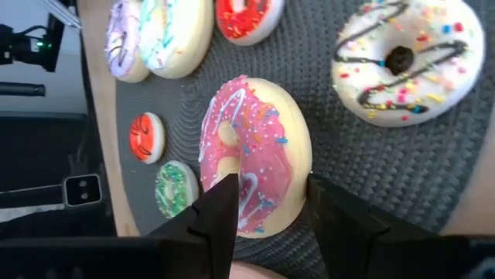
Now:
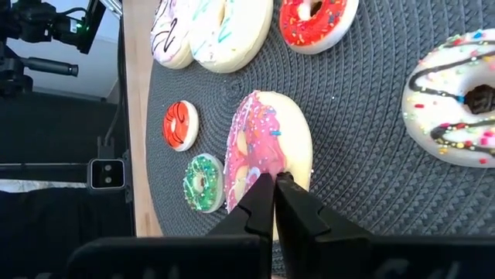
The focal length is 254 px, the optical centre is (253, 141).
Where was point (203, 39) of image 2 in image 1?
[151, 48]
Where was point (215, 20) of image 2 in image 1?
[159, 27]
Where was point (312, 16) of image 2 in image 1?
[244, 7]
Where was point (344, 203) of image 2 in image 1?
hidden
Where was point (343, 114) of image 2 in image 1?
hidden
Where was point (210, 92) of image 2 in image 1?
[171, 99]
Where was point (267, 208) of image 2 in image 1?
on the gripper
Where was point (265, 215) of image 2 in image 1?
on the gripper
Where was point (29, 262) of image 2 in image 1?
out of view
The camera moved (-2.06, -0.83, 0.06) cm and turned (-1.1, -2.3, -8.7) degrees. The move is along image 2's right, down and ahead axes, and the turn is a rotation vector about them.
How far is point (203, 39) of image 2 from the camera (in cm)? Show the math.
Match in image 1: (151, 48)
Lens distortion: small
Without the rotation = (151, 48) rotated by (1.1, 2.3, 8.7) degrees = (177, 30)
Disparity in x = 177 − 203 = -26 px
Pixels from centre = 177 − 253 = -76 px
Depth = (focal length × move right − pixels from centre × move ahead) / disparity = (254 × (-2.06) − (-76) × 0.06) / (-26) = (-523.24 − (-4.56)) / (-26) = -518.68 / (-26) = 19.9 cm
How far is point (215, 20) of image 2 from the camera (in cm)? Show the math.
Match in image 1: (159, 27)
Lens distortion: small
Without the rotation = (159, 27) rotated by (1.1, 2.3, 8.7) degrees = (188, 10)
Disparity in x = 188 − 215 = -27 px
Pixels from centre = 188 − 253 = -65 px
Depth = (focal length × move right − pixels from centre × move ahead) / disparity = (254 × (-2.06) − (-65) × 0.06) / (-27) = (-523.24 − (-3.9)) / (-27) = -519.34 / (-27) = 19.2 cm
